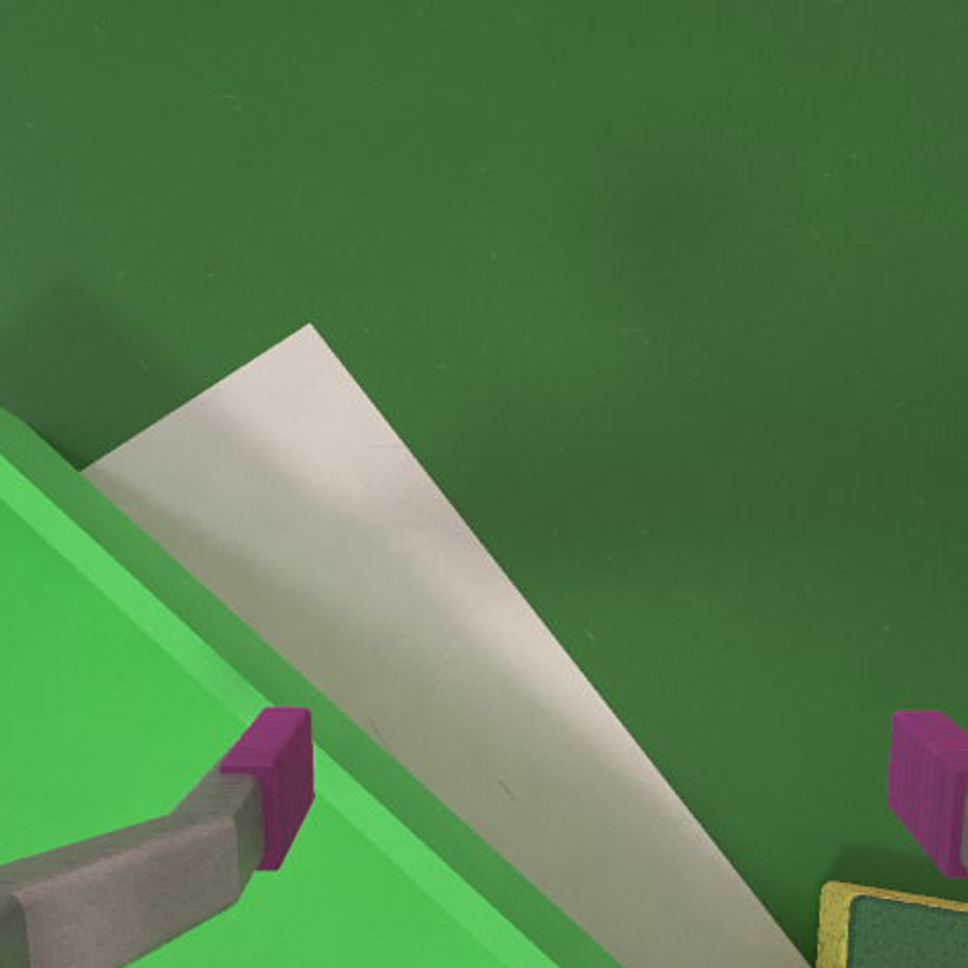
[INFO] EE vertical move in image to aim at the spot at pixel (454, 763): Down.
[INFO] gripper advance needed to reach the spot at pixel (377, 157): 18.0 cm.
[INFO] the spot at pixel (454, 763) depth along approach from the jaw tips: 10.6 cm.
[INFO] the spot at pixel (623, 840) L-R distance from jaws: Right: 1.6 cm.
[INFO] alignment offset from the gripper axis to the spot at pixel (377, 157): Left: 6.4 cm, up: 12.9 cm.
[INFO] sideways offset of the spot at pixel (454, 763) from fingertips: Left: 3.2 cm.
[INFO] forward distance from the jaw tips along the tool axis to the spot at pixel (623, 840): 10.2 cm.
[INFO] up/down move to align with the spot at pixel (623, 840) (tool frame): Down: 7.6 cm.
